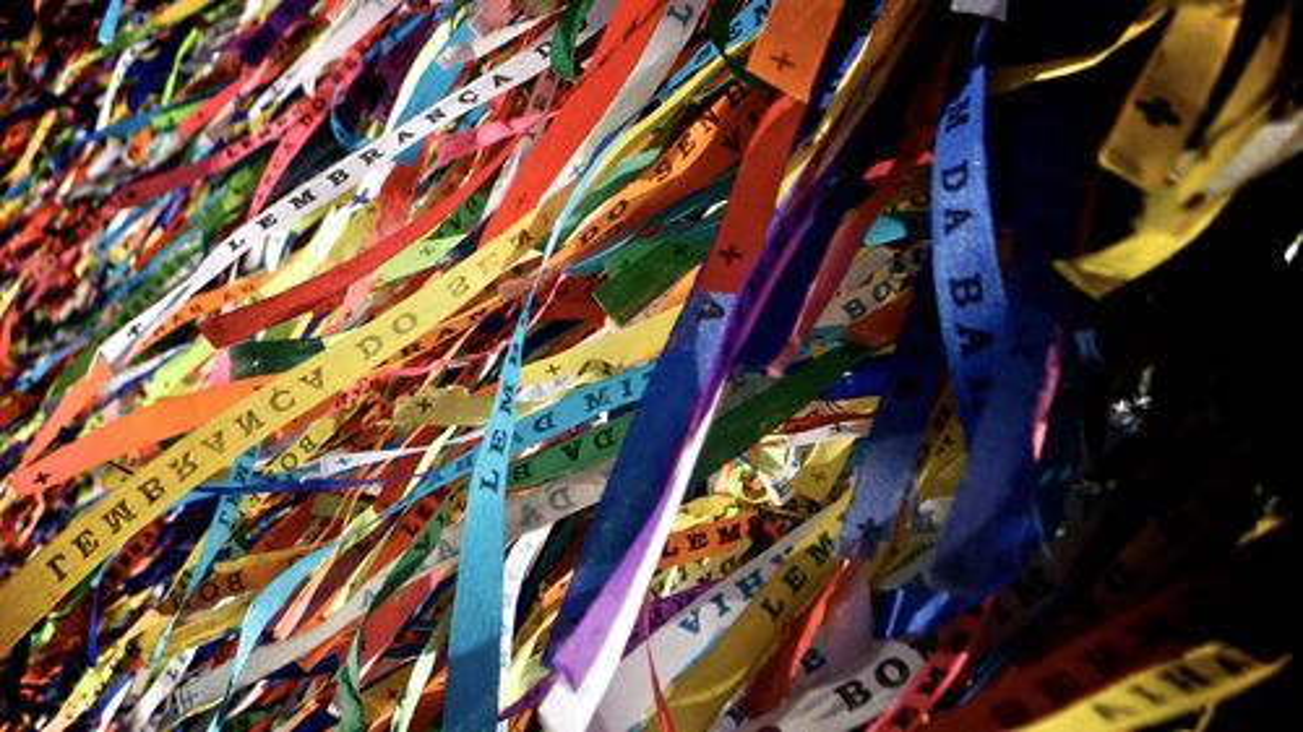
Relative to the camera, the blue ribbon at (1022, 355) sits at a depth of 53.3 cm.
